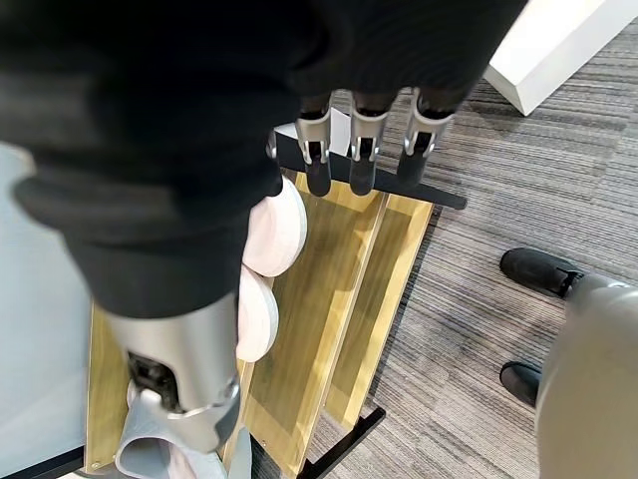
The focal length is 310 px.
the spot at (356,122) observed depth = 13cm
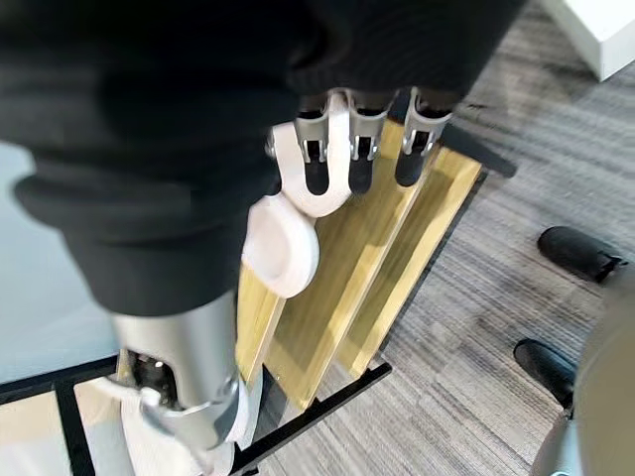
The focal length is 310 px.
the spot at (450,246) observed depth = 63cm
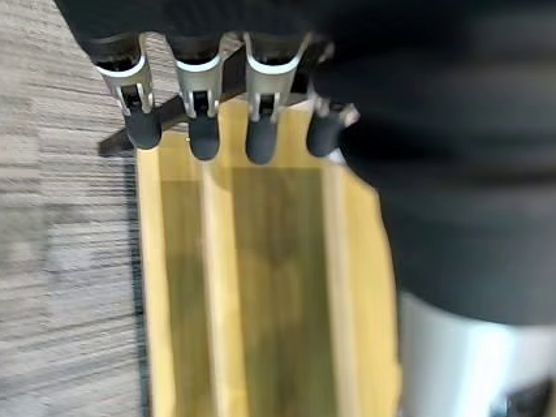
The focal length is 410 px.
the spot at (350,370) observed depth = 30cm
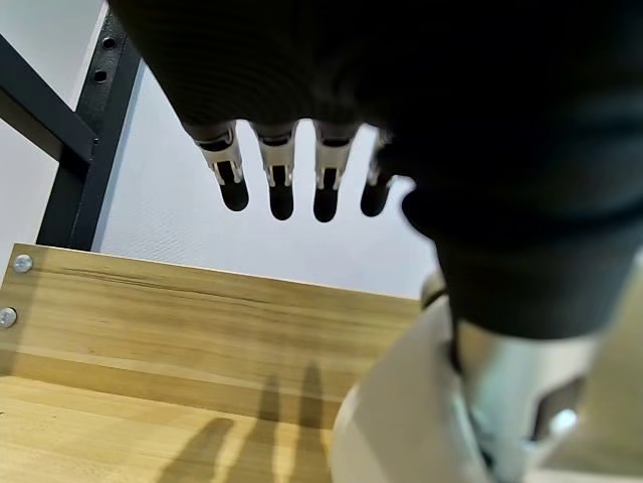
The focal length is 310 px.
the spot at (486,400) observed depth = 6cm
